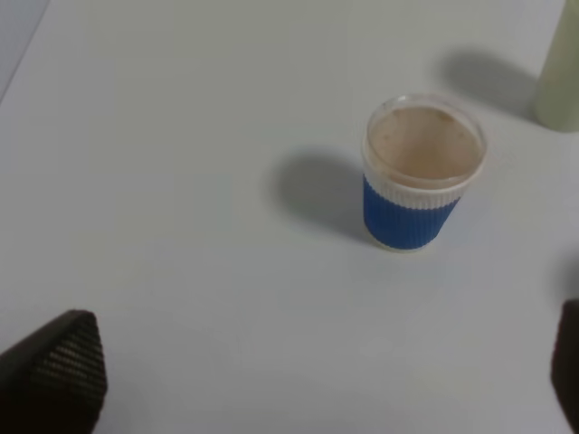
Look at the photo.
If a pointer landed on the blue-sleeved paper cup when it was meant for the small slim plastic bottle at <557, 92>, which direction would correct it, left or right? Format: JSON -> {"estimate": "right"}
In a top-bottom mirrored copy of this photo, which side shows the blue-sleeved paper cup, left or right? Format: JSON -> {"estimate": "right"}
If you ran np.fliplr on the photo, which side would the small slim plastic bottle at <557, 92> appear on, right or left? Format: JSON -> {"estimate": "left"}
